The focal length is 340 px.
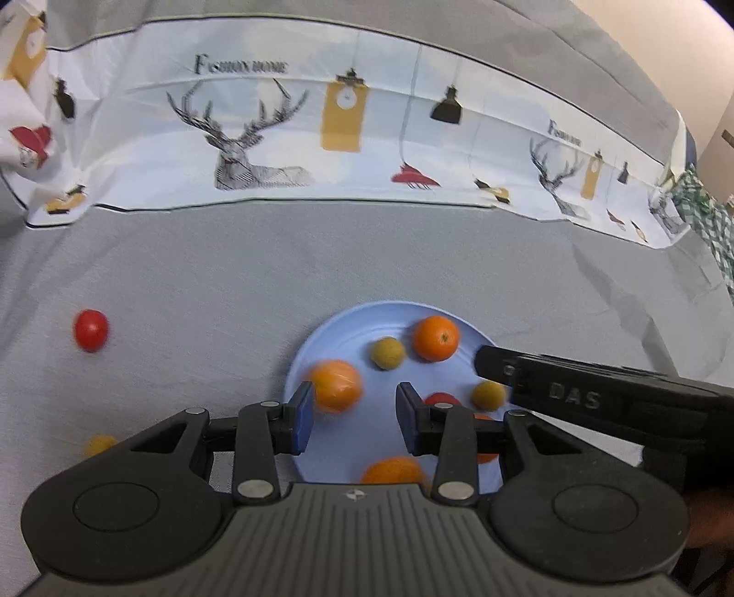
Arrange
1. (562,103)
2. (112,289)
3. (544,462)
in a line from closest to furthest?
(544,462), (112,289), (562,103)

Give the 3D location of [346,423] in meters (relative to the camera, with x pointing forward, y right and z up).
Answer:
(0.237, -0.009, -0.083)

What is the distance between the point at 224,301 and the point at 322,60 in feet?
1.170

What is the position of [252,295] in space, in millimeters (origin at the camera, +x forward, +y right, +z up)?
(287, -92, 11)

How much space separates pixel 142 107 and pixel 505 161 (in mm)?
616

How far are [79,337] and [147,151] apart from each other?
295 millimetres

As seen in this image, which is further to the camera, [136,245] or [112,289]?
[136,245]

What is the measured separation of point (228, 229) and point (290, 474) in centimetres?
24.2

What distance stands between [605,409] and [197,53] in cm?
51.0

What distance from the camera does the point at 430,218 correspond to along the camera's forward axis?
0.424 meters

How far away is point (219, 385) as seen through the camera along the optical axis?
231 millimetres

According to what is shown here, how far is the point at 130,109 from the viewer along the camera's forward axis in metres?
0.320

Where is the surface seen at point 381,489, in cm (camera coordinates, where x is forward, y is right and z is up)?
(6.1, 0.4, -3.6)

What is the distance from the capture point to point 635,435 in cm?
7.7

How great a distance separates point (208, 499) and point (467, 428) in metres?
0.068

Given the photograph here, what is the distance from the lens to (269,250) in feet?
1.060

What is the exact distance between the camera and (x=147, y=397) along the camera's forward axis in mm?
206

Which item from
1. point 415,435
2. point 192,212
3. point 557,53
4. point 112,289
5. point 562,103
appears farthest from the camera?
point 562,103

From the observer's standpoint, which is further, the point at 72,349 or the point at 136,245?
the point at 136,245

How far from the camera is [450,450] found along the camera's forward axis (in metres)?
0.076

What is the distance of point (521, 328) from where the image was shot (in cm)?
34.7

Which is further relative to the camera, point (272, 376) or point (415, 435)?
point (272, 376)

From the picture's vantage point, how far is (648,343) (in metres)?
0.392
